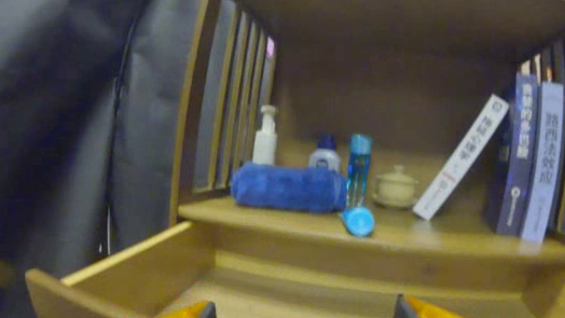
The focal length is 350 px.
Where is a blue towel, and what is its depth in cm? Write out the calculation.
Pixel: (270, 187)
Edges: (232, 183), (345, 192)
Span in pixels = sqrt((345 - 232)**2 + (192 - 183)**2) = 113 px
Actual span ~ 16.3 cm
Depth = focal length * actual span / span in pixels = 350 * 16.3 / 113 = 50.5 cm
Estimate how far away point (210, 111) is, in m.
0.734
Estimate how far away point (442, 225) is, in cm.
50.3
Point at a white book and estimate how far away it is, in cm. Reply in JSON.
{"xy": [480, 133], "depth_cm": 51.0}
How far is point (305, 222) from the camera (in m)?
0.440
